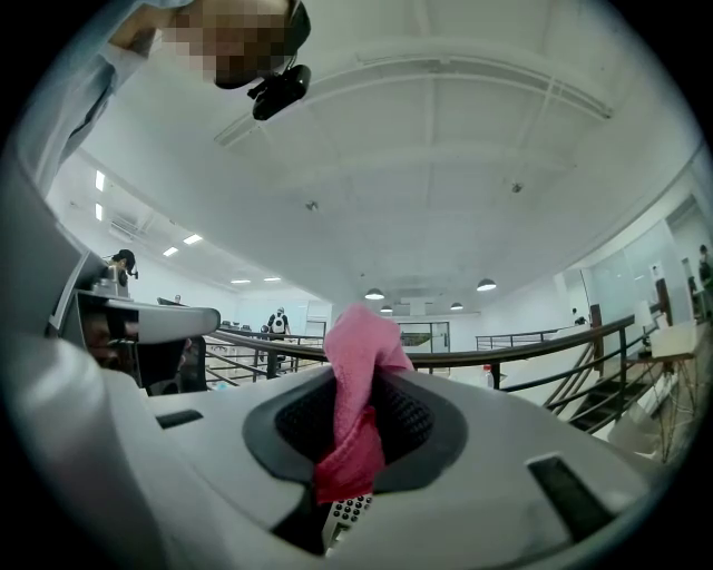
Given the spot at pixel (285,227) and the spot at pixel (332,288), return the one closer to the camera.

the spot at pixel (285,227)

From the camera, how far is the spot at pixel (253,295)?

around 6.78m

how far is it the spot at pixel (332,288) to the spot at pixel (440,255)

around 3.55m

